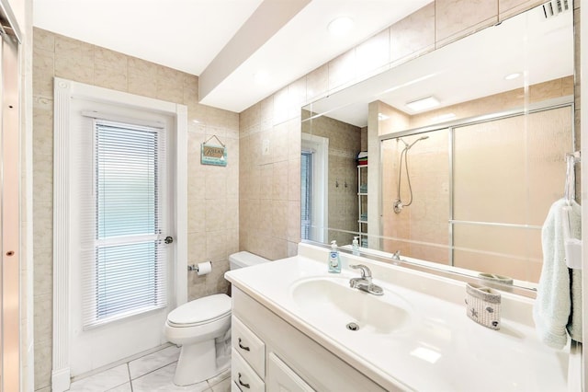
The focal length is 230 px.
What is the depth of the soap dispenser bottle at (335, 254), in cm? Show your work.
Edge pixels: (334, 240), (334, 273)
True span: about 17.8 cm
Span in pixels = 273 - 240 = 33 px
Distance = focal length * true span / span in pixels = 230 * 17.8 / 33 = 124.1 cm
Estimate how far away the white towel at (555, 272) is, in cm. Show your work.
Edge pixels: (557, 200), (559, 349)
True span: about 31.3 cm
Span in pixels = sqrt((559 - 557)^2 + (349 - 200)^2) = 149 px
Distance = focal length * true span / span in pixels = 230 * 31.3 / 149 = 48.3 cm
